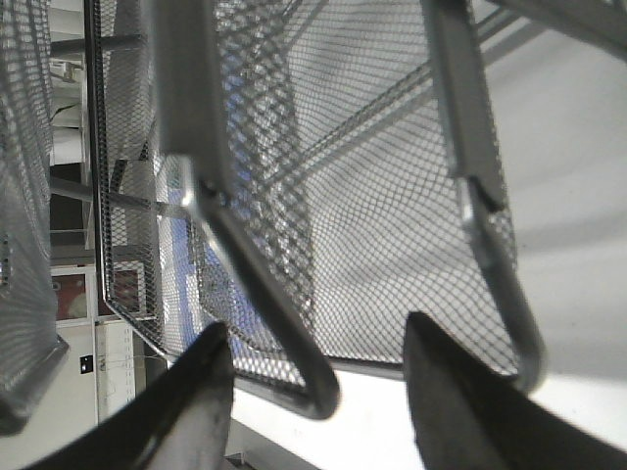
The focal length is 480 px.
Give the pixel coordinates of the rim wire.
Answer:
(257, 279)

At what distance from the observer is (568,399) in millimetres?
170

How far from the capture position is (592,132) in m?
0.158

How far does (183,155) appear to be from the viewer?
2.77 inches

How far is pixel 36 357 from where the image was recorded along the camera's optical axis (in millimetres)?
142

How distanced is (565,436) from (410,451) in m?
0.206

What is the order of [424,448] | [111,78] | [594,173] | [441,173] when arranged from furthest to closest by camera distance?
[111,78] → [441,173] → [594,173] → [424,448]

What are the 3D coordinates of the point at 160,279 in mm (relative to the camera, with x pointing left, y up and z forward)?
(95, -35, 305)

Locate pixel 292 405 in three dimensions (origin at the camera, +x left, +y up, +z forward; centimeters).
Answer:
(0.4, -4.4, 11.6)

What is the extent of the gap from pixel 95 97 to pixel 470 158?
0.288m

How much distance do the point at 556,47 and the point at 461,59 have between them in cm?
8.5

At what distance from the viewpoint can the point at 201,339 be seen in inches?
4.06

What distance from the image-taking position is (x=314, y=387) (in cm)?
8.9

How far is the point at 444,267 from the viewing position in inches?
8.67

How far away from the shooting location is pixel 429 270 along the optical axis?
229 mm

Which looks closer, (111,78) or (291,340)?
(291,340)

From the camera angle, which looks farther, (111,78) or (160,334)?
(111,78)

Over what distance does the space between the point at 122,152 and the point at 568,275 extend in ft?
0.872
